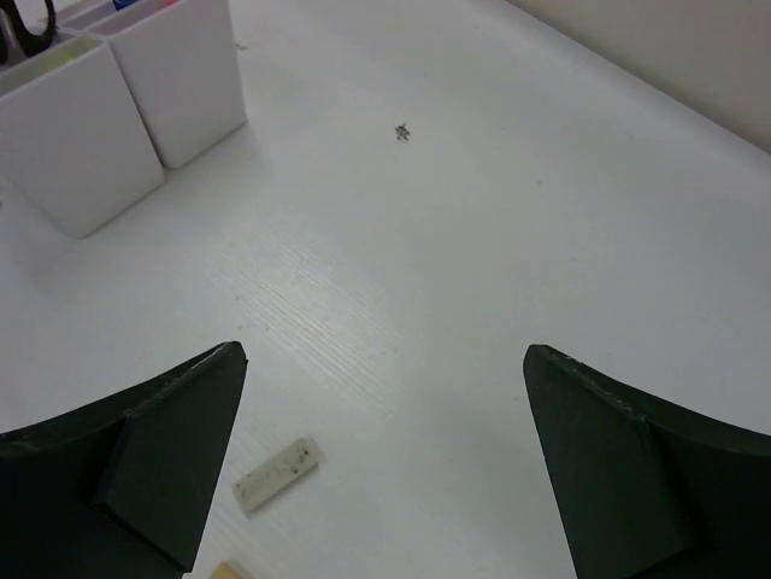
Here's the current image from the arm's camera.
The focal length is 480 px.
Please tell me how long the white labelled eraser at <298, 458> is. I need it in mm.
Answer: Somewhere around 60 mm.
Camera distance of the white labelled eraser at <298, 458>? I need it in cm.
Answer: About 31.3 cm from the camera.
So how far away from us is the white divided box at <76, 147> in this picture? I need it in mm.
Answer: 321 mm, roughly.
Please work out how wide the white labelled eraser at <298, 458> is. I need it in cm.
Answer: roughly 2.0 cm
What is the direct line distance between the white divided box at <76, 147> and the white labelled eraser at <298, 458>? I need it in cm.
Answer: Looks like 25.9 cm.
